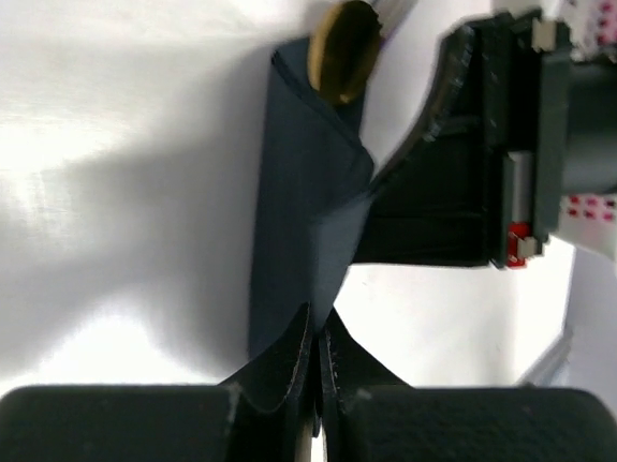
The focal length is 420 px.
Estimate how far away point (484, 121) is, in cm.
17.3
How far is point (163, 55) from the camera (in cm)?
16.0
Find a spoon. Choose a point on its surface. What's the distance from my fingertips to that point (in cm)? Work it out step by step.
Where the fingertips would meet: pixel (309, 308), depth ≈ 14.9 cm
Spoon: pixel (342, 51), depth ≈ 20.4 cm
Ahead = object depth − fingertip depth = 20.4 − 14.9 = 5.5 cm
Right of the fingertips ≈ 1.6 cm
Down from the fingertips ≈ -11.9 cm
Distance = √(ahead² + right² + down²) = √(5.5² + 1.6² + (-11.9)²) = 13.2 cm
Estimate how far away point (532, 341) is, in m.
0.596
